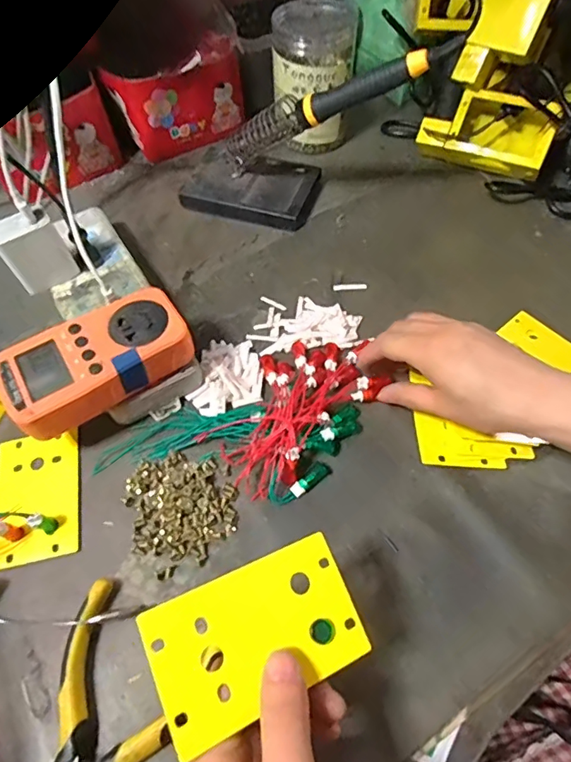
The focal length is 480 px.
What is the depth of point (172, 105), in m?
0.52
